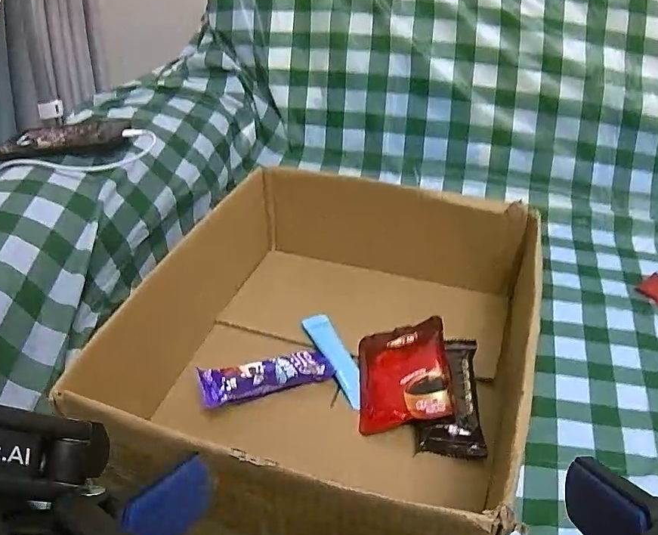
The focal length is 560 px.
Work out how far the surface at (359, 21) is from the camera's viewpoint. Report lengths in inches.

30.1

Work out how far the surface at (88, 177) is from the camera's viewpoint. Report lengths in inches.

21.5

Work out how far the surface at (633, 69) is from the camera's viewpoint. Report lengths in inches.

26.5

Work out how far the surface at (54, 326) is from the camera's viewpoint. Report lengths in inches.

17.7

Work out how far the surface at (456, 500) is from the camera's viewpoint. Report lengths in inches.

14.3

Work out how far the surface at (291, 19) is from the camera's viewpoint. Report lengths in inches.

31.1

